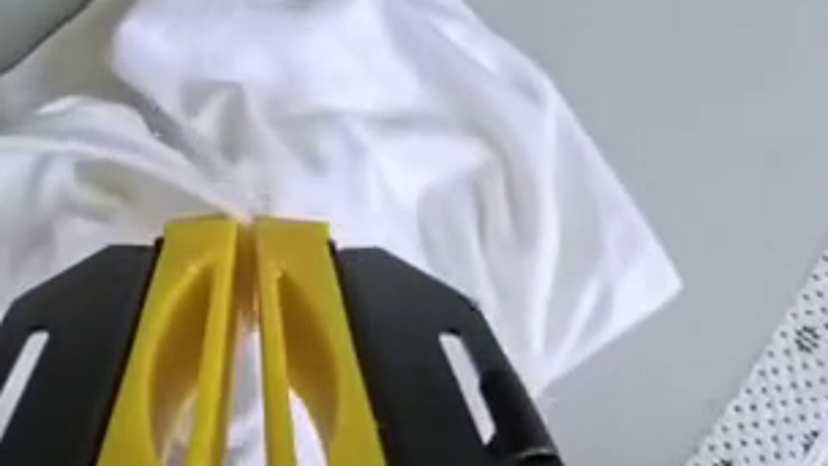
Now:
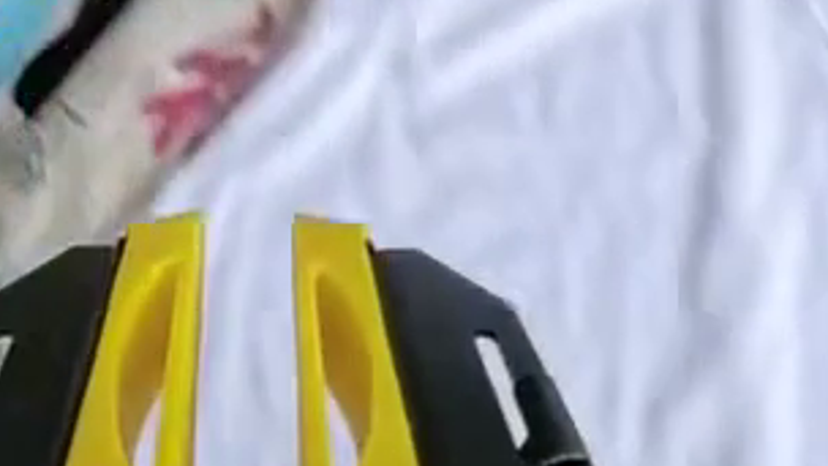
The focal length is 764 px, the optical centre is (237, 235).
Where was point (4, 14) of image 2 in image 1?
out of view
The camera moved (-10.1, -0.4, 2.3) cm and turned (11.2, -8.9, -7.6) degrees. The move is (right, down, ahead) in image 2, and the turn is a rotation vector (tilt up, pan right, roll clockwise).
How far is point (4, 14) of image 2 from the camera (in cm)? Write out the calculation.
Match in image 1: out of view, so can't triangulate
Depth by eye ≈ 77.6 cm
